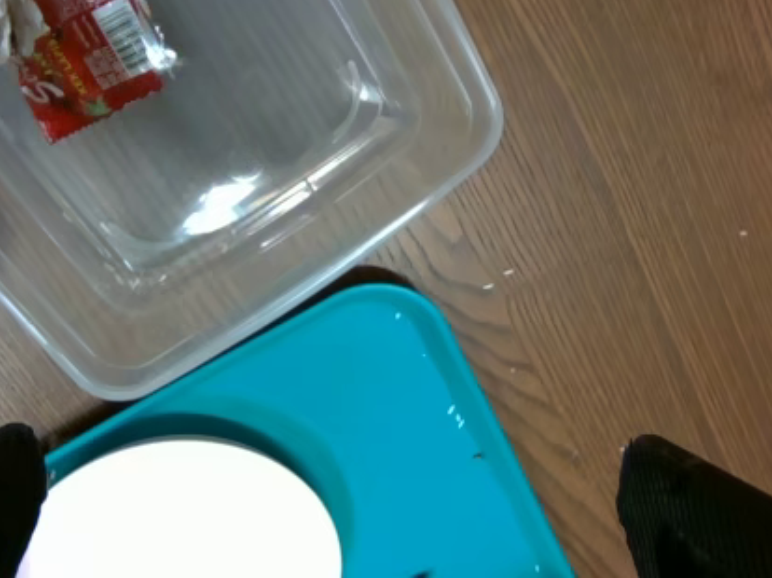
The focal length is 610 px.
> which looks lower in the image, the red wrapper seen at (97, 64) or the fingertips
the fingertips
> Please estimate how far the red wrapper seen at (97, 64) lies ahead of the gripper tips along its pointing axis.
approx. 20 cm
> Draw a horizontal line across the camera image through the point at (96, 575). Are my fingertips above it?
yes
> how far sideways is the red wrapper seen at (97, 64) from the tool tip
10 cm to the left
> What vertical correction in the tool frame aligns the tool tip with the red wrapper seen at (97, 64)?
3 cm up
